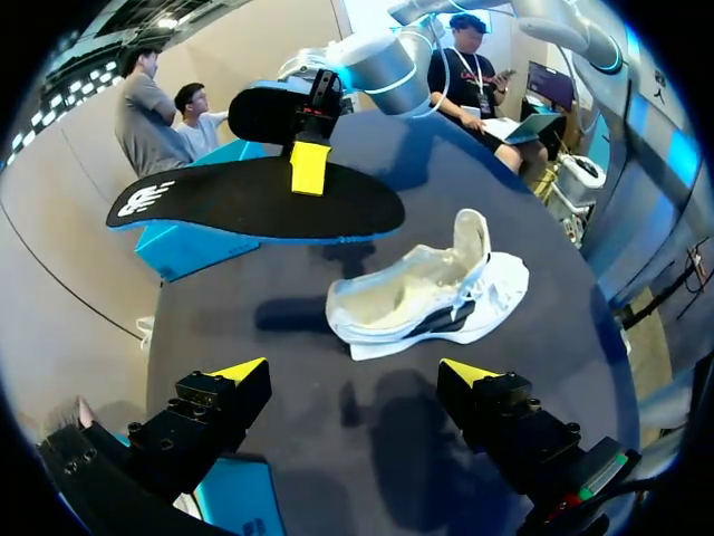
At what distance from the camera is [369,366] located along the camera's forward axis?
305mm

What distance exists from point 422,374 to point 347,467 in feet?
0.535

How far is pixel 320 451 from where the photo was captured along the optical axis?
0.812ft

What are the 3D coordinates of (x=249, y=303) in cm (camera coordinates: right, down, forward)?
(-19.3, 5.5, 40.0)

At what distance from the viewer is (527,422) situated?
0.046m

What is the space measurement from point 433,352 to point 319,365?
0.528ft

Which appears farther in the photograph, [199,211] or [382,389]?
[382,389]

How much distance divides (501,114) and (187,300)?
72.16 inches

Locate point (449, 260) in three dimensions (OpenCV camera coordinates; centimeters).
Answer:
(10.8, -1.4, 25.7)

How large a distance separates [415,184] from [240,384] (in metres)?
0.512

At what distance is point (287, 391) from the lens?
303 millimetres

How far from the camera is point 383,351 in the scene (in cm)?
30.0

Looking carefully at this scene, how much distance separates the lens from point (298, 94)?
16.9cm

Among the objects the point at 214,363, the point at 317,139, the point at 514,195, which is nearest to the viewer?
the point at 317,139

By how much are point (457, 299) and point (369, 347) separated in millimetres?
127

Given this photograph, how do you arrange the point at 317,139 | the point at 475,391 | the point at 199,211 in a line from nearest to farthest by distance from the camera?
the point at 475,391, the point at 199,211, the point at 317,139

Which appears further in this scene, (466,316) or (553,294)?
(553,294)

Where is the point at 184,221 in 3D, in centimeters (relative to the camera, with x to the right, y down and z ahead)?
(-10.0, -3.0, 11.0)

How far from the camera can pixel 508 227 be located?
38.3 centimetres

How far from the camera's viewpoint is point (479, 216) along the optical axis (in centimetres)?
18.8

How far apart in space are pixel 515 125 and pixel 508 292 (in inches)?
52.51

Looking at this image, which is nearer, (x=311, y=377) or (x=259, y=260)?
(x=311, y=377)

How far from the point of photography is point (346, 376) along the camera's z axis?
30.3 cm
